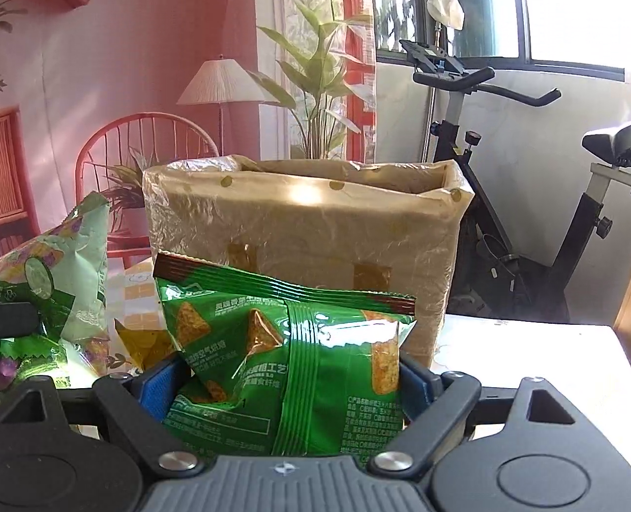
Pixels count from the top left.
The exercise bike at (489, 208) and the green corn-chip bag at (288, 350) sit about 1137 mm from each other.
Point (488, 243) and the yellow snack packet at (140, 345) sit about 889 mm from each other.
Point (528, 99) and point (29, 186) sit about 1546 mm from each other.
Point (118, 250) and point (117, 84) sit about 452 mm from each other.
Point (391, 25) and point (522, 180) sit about 963 mm from each other.
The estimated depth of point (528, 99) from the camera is 1030 mm.
